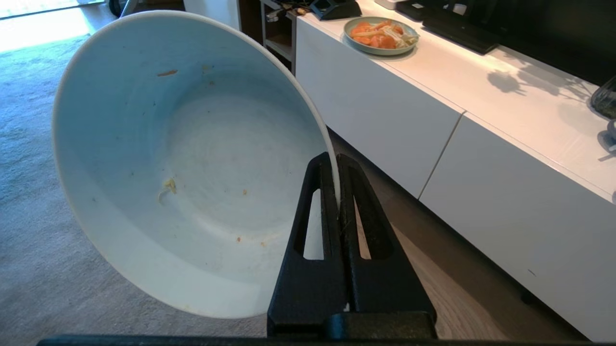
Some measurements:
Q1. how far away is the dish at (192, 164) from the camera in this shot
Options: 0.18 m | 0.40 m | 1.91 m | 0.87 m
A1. 0.18 m

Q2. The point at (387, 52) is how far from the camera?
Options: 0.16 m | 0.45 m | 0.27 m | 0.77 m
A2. 0.77 m

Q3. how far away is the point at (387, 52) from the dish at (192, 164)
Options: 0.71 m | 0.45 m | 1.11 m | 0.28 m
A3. 0.71 m

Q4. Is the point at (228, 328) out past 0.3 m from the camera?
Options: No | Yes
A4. Yes

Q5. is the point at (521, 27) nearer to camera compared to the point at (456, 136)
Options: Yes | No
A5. No

